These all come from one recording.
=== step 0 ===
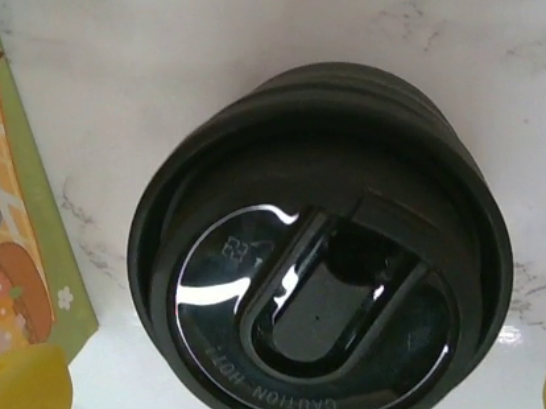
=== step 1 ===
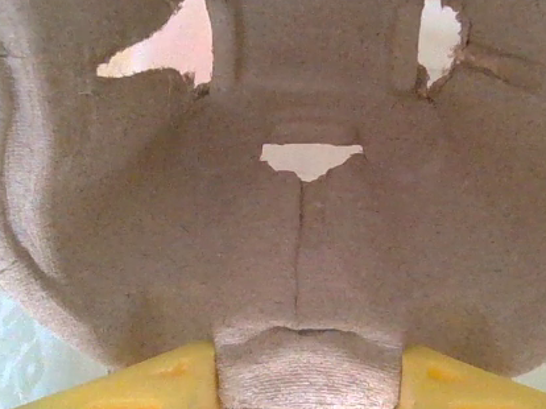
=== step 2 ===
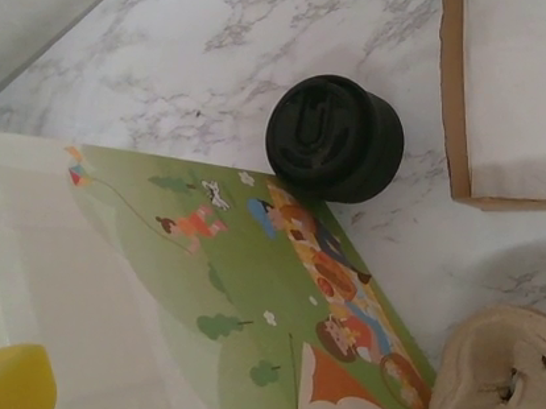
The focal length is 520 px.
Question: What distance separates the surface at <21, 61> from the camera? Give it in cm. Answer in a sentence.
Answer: The distance from the camera to the surface at <21, 61> comes out to 84.2 centimeters.

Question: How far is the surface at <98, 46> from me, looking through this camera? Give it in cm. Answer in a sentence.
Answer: Along the camera's viewing axis, the surface at <98, 46> is 68.8 centimeters out.

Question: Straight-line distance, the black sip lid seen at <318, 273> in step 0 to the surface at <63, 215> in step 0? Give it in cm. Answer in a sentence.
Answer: A string stretched from the black sip lid seen at <318, 273> in step 0 to the surface at <63, 215> in step 0 would measure 13.1 centimeters.

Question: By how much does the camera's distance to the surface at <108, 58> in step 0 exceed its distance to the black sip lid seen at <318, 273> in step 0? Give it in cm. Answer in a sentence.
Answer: Behind the black sip lid seen at <318, 273> in step 0, at a greater camera distance, sits the surface at <108, 58> in step 0, by 7.0 centimeters.

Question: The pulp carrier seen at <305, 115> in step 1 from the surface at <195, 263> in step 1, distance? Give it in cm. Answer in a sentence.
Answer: The 3D distance between the pulp carrier seen at <305, 115> in step 1 and the surface at <195, 263> in step 1 comes to 3.4 centimeters.

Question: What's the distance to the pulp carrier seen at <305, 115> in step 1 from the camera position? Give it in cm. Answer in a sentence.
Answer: From the lens, the pulp carrier seen at <305, 115> in step 1 is about 9.8 centimeters away.

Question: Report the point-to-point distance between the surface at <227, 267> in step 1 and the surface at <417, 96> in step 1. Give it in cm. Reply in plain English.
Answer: Straight-line distance, the surface at <227, 267> in step 1 to the surface at <417, 96> in step 1: 4.7 centimeters.

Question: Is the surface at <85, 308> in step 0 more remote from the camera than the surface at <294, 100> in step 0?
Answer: yep

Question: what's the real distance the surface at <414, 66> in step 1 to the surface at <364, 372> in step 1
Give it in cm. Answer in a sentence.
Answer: Going straight from the surface at <414, 66> in step 1 to the surface at <364, 372> in step 1 covers 5.4 centimeters.

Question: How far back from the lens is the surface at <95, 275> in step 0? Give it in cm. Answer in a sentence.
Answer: The depth of the surface at <95, 275> in step 0 is 21.1 centimeters.

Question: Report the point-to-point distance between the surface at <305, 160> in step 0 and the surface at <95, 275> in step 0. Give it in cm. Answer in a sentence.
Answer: The 3D distance between the surface at <305, 160> in step 0 and the surface at <95, 275> in step 0 comes to 13.5 centimeters.

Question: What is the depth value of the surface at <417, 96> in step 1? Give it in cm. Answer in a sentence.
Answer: As far as I can tell, the surface at <417, 96> in step 1 is 9.6 centimeters from the camera.

